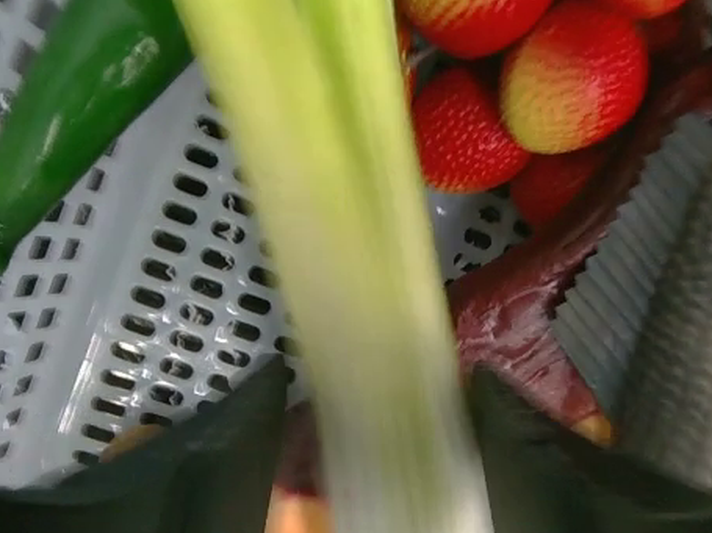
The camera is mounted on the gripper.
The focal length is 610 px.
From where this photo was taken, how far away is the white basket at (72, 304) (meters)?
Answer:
0.190
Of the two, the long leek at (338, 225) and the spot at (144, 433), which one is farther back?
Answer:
spot at (144, 433)
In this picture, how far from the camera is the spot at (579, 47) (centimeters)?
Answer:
14.1
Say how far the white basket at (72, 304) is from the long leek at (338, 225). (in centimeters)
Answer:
11.7
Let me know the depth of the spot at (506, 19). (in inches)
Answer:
5.4
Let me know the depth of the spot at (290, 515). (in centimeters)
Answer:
17.2
